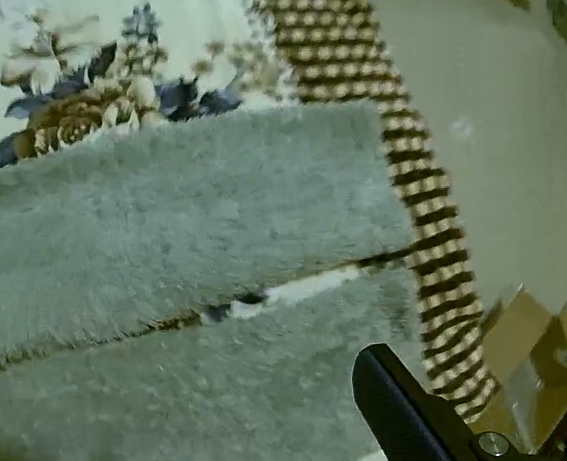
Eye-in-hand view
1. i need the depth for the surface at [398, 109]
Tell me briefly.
Close to 0.479 m.
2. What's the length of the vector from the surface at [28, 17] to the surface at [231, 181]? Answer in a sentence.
I'd say 0.304 m.
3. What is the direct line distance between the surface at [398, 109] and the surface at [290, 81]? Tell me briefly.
~0.128 m
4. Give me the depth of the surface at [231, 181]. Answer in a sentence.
I'd estimate 0.406 m.
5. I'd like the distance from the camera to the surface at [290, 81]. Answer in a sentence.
It's roughly 0.449 m from the lens.
